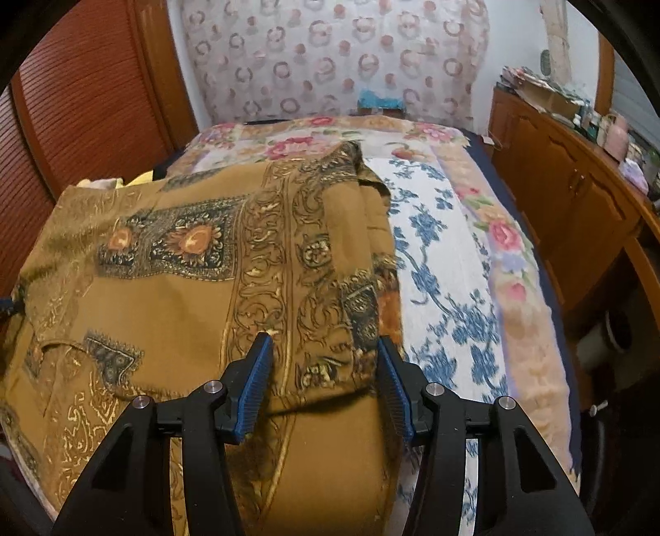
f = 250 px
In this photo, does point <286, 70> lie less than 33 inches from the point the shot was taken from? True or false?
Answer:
False.
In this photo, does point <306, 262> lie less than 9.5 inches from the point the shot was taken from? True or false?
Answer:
True.
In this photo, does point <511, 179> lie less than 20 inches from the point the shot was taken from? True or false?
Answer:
False.
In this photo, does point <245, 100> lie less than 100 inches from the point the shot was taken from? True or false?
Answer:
True.
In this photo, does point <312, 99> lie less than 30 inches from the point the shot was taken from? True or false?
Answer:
False.
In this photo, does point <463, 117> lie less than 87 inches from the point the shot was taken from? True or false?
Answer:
True.
